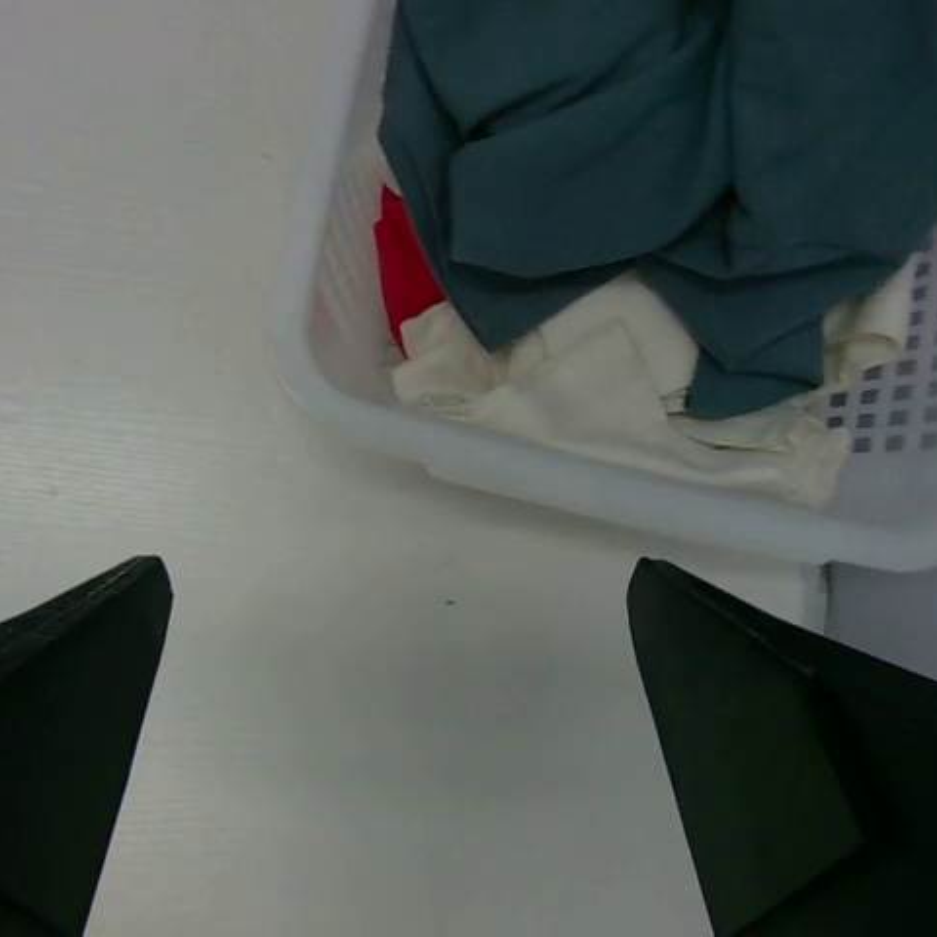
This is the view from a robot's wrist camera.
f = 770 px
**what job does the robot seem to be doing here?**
It seems to be handling laundry, likely picking clothes or cloths out of a basket.

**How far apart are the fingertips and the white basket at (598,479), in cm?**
12.3cm

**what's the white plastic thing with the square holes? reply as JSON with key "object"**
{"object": "basket"}

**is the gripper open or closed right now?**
The gripper is open, with its two jaws spread apart.

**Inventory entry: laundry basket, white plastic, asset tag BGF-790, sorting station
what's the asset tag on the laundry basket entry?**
The asset tag is BGF-790.

